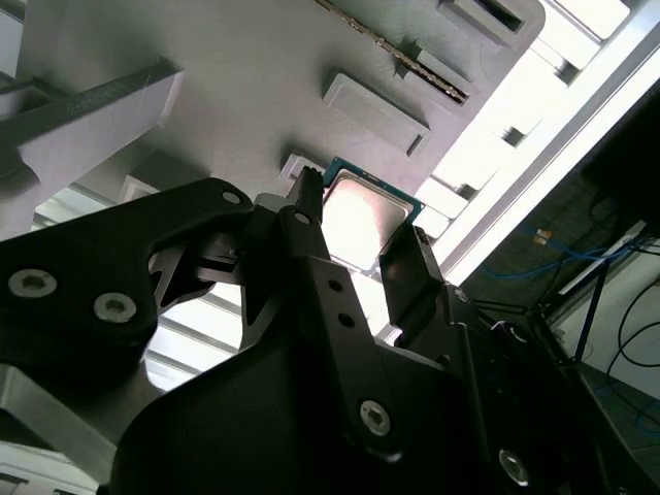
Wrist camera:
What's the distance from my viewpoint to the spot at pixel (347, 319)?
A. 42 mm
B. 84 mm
B.
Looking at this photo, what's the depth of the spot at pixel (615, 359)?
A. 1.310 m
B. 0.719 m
A.
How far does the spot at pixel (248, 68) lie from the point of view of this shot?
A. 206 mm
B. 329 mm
A.
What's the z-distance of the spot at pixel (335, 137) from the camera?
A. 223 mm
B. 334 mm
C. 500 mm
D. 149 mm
A.
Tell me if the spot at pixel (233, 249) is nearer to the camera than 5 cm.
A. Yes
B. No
B.
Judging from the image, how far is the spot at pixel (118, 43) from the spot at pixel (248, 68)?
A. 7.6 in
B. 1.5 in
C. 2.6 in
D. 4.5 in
C.
